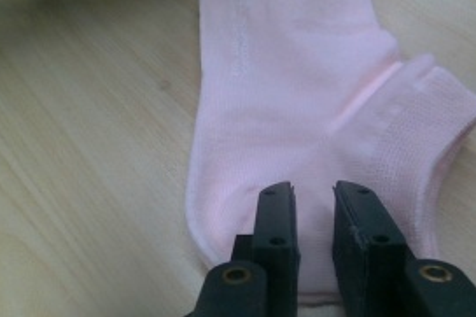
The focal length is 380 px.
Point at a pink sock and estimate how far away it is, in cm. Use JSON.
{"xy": [324, 112], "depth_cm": 12.7}
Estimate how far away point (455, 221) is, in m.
0.12
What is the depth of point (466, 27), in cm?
16.7
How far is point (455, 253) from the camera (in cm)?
11.2
